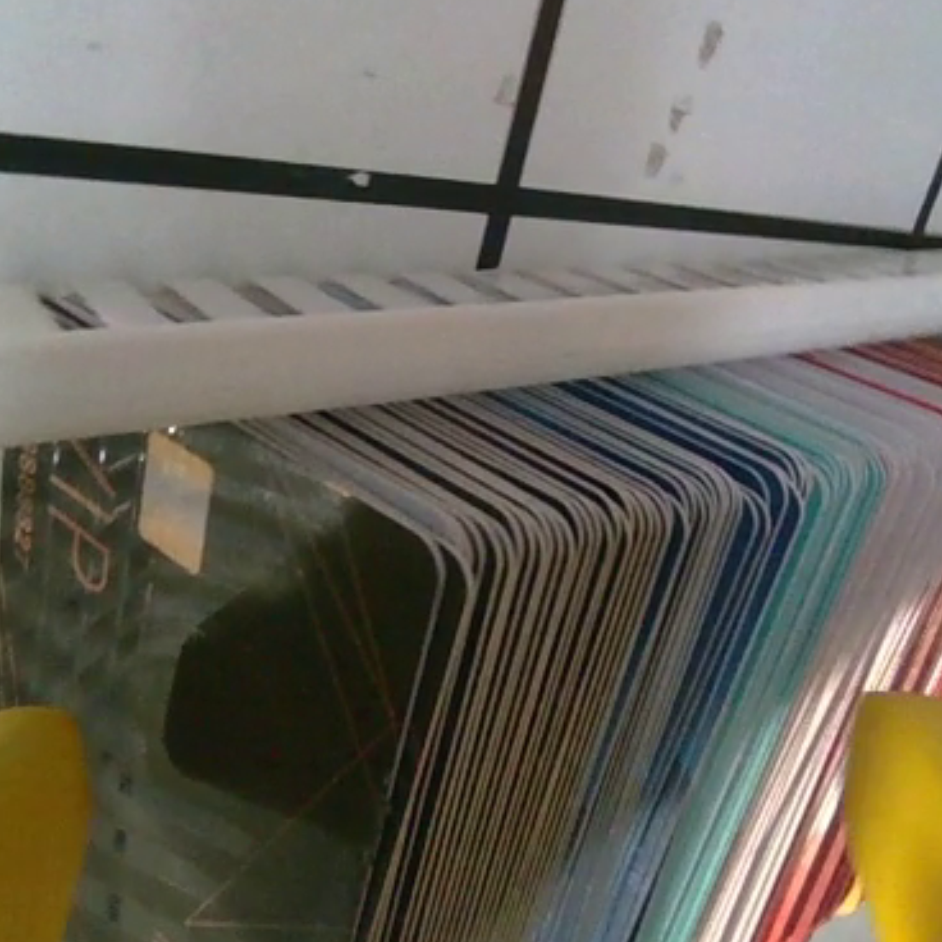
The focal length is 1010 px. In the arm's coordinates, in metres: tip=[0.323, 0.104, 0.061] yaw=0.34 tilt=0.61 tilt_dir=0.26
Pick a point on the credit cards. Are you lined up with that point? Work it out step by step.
Credit cards: pixel (641, 625)
Going straight down, the gripper lands at: (456, 752)
Offset right in the picture ≈ 0.013 m
Offset up in the picture ≈ 0.015 m
Picture right, in the arm's axes = (cos(yaw), sin(yaw)) = (cos(0.34), sin(0.34)) = (0.943, 0.333)
Picture up, in the arm's axes = (-sin(yaw), cos(yaw)) = (-0.333, 0.943)
Move = offset right × picture right + offset up × picture up = 0.013 × (0.943, 0.333) + 0.015 × (-0.333, 0.943) = (0.007, 0.018) m
Goal = tip + move = (0.323, 0.104) + (0.007, 0.018) = (0.330, 0.122) m
Length of the move = √(0.007² + 0.018²) = 0.019 m
Lined up (within 0.02 m)? 0.019 < 0.02, so yes
